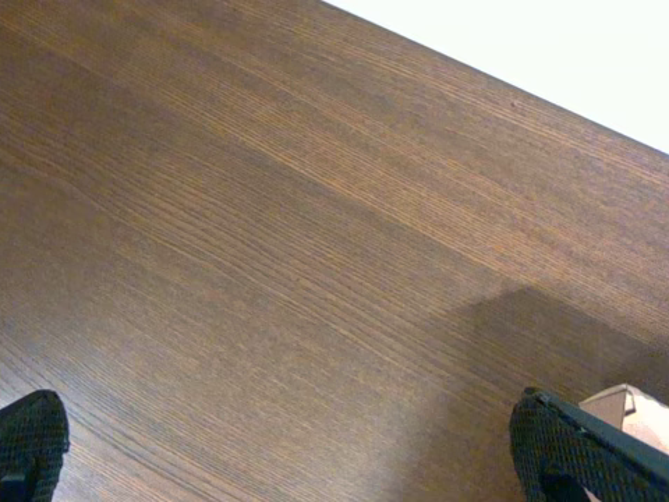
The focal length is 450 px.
The range from the camera to pixel (445, 35) is 39.9 cm.
Pixel (538, 82) has a depth from the camera of 39.8 cm.
distance from pixel (289, 307) to pixel (145, 25) is roughly 28.7 cm
The camera sees pixel (509, 123) at a depth of 39.6 cm.
Looking through the camera, pixel (145, 25) is about 39.6 cm away.
From the viewpoint of this photo, pixel (289, 307) is 36.8 cm away.
The distance of pixel (445, 35) from pixel (509, 123) is about 9.4 cm.
